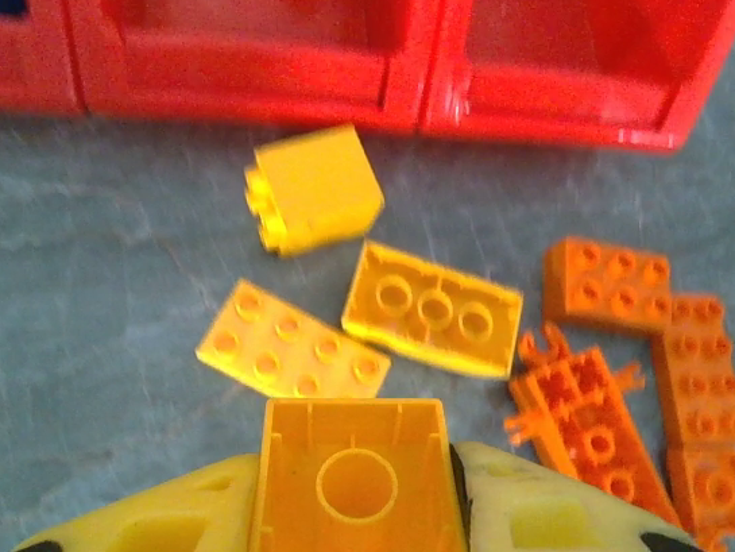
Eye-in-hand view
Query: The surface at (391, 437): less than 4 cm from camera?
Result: no
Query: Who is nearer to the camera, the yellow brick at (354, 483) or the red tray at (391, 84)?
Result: the yellow brick
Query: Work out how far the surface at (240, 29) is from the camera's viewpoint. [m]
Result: 0.234 m
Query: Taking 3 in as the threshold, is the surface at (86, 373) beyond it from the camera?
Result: yes
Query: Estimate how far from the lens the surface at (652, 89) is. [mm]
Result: 218 mm
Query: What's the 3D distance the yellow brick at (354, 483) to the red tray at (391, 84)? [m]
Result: 0.151 m
